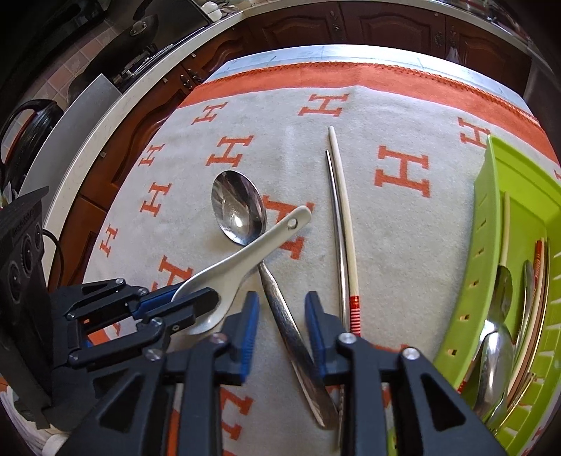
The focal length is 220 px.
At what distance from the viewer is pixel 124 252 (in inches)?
8.58

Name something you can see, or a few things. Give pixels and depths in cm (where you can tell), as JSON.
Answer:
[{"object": "lime green tray", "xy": [487, 245]}, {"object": "metal chopstick", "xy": [338, 224], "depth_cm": 14.5}, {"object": "metal spoon", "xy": [238, 207], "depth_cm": 16.0}, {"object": "orange-lettered cloth", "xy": [403, 245], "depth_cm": 12.8}, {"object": "white spoon", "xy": [245, 260], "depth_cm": 14.5}]

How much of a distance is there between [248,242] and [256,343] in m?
0.07

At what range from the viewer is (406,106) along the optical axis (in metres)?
0.17

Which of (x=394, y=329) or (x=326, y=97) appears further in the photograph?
(x=326, y=97)

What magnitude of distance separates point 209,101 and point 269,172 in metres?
0.23

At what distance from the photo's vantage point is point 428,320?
10.6 centimetres

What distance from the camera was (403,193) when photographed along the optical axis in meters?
0.14

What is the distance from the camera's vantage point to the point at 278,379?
0.12 metres

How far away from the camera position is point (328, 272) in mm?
138

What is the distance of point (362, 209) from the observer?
0.15 m

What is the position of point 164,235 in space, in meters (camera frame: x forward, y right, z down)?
(0.200, -0.121, -0.007)

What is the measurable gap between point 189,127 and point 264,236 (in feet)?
0.82

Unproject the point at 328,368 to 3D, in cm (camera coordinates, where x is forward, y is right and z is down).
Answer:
(6.9, 1.8, 4.7)

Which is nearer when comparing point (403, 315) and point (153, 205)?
point (403, 315)

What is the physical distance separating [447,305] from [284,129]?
211mm

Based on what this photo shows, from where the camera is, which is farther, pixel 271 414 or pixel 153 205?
pixel 153 205

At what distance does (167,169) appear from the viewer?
0.804 ft
